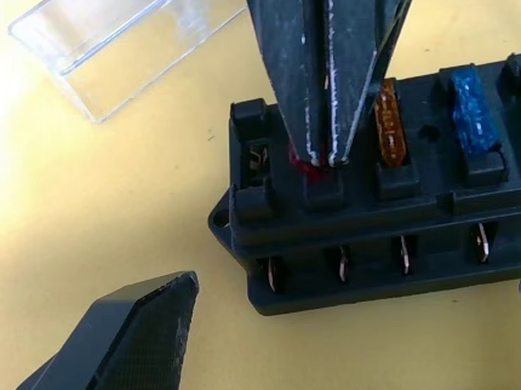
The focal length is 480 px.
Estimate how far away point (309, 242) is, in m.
0.106
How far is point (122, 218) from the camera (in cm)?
14.2
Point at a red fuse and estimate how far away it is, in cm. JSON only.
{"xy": [388, 112], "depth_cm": 10.5}
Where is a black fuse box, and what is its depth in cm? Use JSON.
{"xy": [360, 231], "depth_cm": 10.6}
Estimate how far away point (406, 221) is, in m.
0.106
